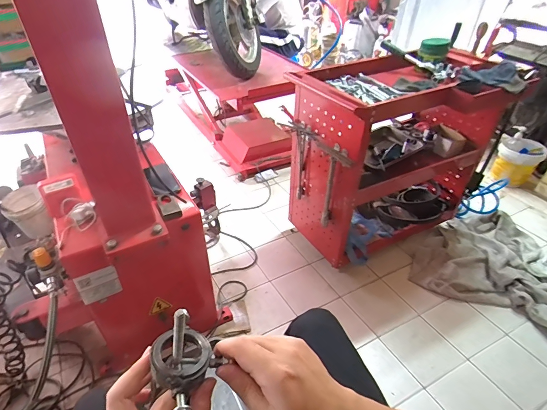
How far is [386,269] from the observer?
150.8cm

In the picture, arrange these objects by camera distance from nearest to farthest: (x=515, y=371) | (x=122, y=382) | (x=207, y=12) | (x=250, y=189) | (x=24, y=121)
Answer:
(x=122, y=382) < (x=24, y=121) < (x=515, y=371) < (x=207, y=12) < (x=250, y=189)

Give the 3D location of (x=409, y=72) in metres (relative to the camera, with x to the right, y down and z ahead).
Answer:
(0.508, -0.497, 1.401)

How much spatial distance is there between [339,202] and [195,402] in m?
1.045

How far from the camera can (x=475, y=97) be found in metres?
1.146

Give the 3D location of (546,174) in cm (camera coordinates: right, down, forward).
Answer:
(155.9, -16.6, 213.6)

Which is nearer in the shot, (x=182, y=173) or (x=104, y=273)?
(x=104, y=273)

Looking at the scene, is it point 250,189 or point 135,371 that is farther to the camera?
point 250,189

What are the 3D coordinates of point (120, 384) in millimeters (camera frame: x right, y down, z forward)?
(-124, 145, 258)

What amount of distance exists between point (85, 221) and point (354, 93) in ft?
3.088

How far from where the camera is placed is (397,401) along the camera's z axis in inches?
41.50

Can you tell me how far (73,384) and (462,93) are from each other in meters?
1.528

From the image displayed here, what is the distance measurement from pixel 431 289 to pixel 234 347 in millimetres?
1367

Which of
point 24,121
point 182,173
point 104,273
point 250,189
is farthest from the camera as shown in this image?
point 182,173

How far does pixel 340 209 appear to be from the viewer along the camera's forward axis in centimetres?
127.3

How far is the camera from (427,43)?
57.17 inches

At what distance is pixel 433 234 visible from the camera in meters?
1.676

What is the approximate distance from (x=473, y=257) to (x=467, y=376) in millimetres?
574

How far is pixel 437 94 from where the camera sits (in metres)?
1.163

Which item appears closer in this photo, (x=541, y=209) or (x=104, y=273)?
(x=104, y=273)

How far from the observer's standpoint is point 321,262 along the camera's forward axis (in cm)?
151.2

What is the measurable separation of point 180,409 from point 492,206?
201.8 cm

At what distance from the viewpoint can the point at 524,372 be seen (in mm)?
1180
